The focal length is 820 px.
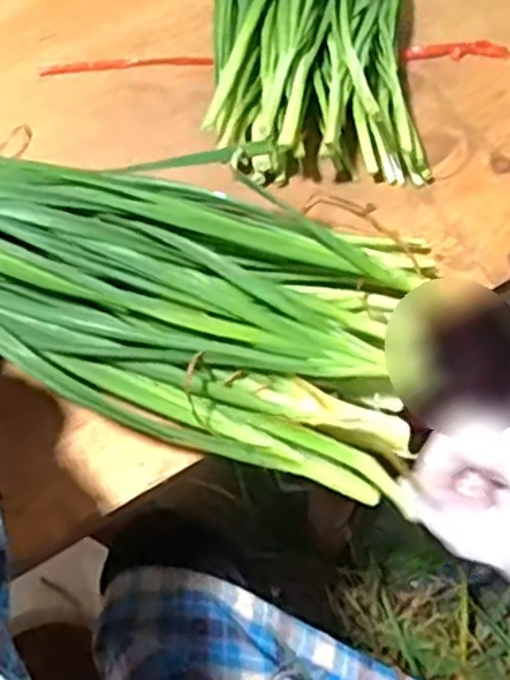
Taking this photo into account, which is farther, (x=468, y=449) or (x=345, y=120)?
(x=345, y=120)

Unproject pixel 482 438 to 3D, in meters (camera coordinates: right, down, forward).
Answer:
(0.094, 0.040, 0.338)

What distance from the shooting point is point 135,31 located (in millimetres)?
573

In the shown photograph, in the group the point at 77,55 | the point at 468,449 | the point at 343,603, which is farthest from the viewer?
the point at 343,603

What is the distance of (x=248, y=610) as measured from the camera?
1.745 ft

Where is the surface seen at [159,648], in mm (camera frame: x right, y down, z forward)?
(-57, 184, 505)

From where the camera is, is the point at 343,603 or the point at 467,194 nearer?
the point at 467,194

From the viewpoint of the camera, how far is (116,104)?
54.0cm

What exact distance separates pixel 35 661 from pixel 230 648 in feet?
1.614

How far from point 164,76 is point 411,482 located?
1.092 feet

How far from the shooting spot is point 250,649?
1.661 feet

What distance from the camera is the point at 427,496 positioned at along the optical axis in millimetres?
348

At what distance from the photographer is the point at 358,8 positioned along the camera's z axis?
518 millimetres

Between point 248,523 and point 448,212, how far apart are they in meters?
0.513

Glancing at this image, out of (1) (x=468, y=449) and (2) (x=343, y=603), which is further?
(2) (x=343, y=603)

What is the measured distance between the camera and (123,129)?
1.743 ft

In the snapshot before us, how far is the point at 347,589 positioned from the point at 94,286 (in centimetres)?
63.1

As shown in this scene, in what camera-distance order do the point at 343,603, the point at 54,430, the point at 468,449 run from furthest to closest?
the point at 343,603 → the point at 54,430 → the point at 468,449

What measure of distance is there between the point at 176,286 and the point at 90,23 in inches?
11.08

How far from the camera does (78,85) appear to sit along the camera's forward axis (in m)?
0.546

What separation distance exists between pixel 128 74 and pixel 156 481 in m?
0.284

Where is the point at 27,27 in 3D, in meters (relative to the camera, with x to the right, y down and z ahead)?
(-0.162, -0.222, 0.572)

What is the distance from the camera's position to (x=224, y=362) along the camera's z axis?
0.393 m
